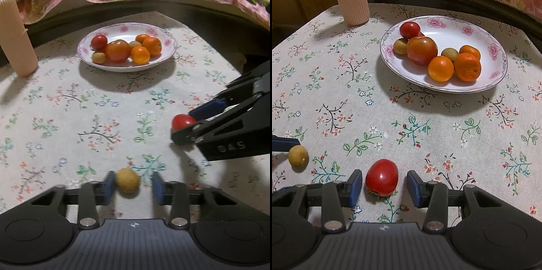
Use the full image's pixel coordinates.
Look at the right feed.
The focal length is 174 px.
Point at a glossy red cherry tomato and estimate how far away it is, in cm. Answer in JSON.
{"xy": [381, 177], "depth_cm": 13.2}
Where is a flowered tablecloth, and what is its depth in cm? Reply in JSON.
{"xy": [340, 84], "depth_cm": 24.0}
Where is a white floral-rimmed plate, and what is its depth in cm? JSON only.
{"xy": [495, 65], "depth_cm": 19.0}
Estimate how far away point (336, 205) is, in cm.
7.1
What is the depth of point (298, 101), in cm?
23.7
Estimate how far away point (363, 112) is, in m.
0.211
